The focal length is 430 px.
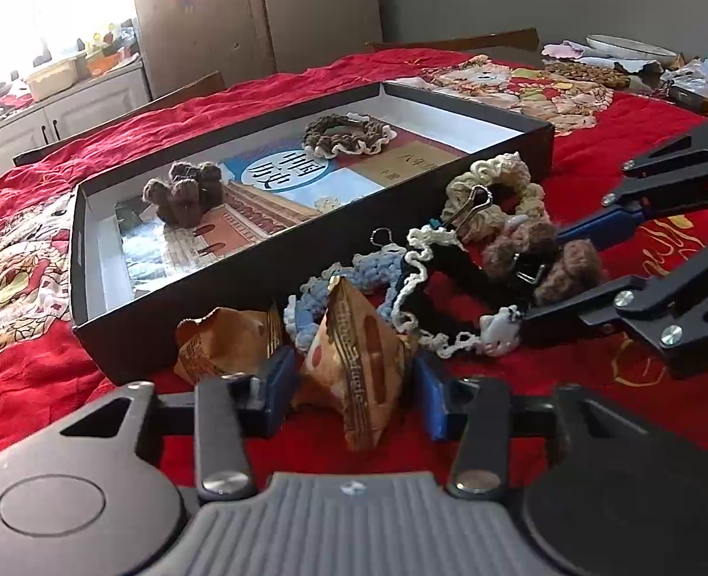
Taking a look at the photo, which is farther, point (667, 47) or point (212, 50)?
point (212, 50)

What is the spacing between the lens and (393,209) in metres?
0.221

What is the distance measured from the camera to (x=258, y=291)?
19.8cm

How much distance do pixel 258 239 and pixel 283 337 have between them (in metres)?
0.093

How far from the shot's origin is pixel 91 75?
56.84 inches

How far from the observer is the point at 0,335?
220mm

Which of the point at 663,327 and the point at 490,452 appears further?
the point at 663,327

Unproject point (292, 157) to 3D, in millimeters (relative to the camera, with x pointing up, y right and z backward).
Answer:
(111, -53, -356)

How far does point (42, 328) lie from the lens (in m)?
0.222

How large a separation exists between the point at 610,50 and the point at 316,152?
0.721 meters

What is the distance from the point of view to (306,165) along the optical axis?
34.0 cm

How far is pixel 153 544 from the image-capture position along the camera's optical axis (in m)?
0.044

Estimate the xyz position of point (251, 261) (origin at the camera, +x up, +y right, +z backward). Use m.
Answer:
(0.012, -0.046, -0.189)

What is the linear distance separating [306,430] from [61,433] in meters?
0.102

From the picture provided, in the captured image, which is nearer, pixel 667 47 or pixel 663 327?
pixel 663 327

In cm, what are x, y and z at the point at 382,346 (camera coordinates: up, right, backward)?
(-2.0, 1.0, -14.9)

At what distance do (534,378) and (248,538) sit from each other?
143 millimetres

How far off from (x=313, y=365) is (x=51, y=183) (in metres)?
0.485

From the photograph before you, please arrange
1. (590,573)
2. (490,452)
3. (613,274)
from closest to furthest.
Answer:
1. (590,573)
2. (490,452)
3. (613,274)

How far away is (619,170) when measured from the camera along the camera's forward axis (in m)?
0.286

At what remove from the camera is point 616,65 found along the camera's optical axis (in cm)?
59.2

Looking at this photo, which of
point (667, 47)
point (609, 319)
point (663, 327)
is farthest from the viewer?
point (667, 47)

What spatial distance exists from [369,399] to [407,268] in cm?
6.3
